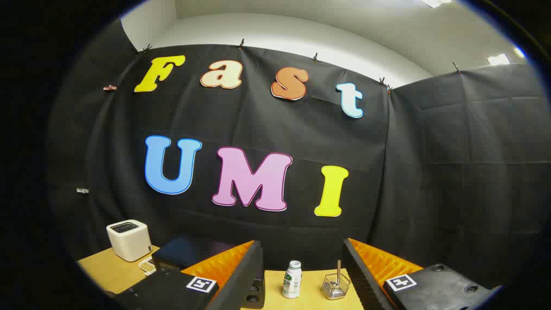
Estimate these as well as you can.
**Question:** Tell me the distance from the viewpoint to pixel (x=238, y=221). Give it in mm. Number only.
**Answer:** 777

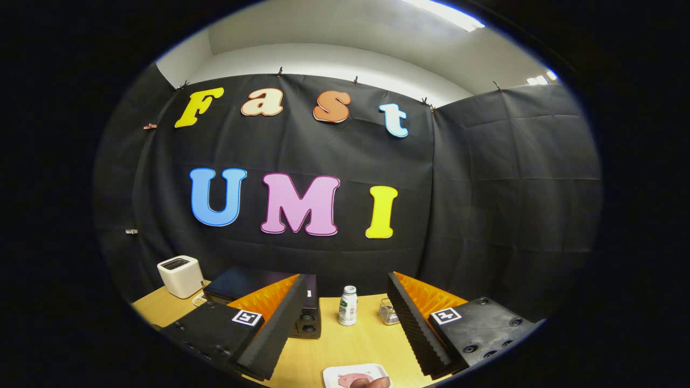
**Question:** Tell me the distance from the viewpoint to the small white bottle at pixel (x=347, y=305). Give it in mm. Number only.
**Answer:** 451

